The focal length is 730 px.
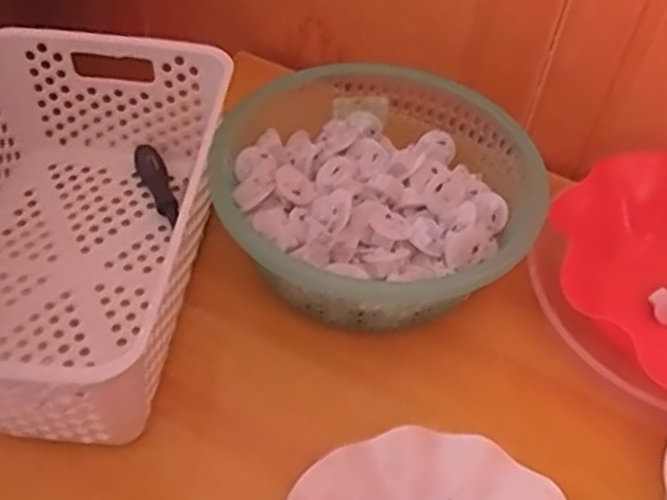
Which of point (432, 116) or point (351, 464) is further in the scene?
point (432, 116)

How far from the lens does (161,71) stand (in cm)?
59.4

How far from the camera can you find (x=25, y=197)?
0.610 meters

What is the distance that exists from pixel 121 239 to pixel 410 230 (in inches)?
9.12

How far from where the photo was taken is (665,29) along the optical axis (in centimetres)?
55.5

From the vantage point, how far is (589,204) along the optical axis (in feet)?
1.983

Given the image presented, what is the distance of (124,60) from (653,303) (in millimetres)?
454

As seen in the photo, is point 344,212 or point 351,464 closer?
point 351,464

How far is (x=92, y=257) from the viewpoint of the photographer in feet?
1.878

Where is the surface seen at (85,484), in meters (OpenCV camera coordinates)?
(-0.180, 0.170, 0.530)

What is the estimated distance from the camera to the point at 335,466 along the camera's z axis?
0.452 metres

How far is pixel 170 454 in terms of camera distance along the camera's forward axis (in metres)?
0.541

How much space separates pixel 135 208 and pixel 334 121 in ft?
0.597

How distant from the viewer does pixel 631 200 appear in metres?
0.607

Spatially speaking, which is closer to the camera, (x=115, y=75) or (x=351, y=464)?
(x=351, y=464)

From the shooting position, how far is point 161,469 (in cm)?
54.0

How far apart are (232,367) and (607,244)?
32.3 centimetres

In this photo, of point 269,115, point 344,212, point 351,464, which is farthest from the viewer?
point 269,115

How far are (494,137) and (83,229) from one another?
341 mm

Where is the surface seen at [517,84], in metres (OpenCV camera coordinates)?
(0.164, -0.147, 0.656)

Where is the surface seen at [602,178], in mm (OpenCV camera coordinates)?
(218, -59, 601)

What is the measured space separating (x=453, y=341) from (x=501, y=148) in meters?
0.161

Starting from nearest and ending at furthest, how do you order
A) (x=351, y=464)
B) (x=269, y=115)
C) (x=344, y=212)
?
(x=351, y=464), (x=344, y=212), (x=269, y=115)
